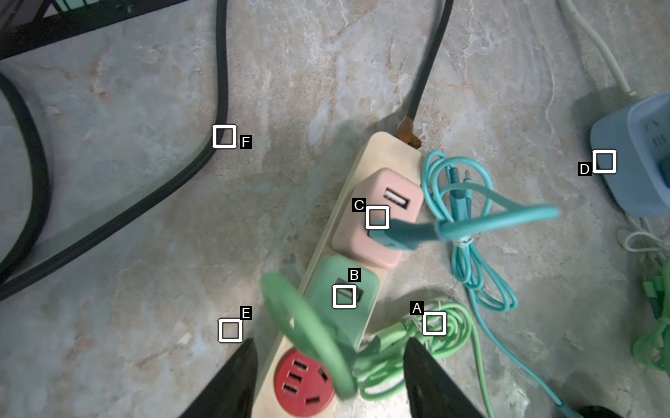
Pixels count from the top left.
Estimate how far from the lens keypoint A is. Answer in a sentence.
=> Measured from the camera, keypoint A is 17.6 centimeters away.
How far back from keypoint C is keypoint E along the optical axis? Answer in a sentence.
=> Seen from the camera, keypoint E lies further off than keypoint C by about 3.7 centimeters.
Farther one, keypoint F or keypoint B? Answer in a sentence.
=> Out of keypoint F and keypoint B, the one further from the camera is keypoint F.
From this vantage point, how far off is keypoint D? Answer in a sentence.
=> Measured from the camera, keypoint D is 21.9 centimeters away.
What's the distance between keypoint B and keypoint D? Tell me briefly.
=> Straight-line distance, keypoint B to keypoint D: 28.1 centimeters.
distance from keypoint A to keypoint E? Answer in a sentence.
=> A string stretched from keypoint A to keypoint E would measure 14.7 centimeters.
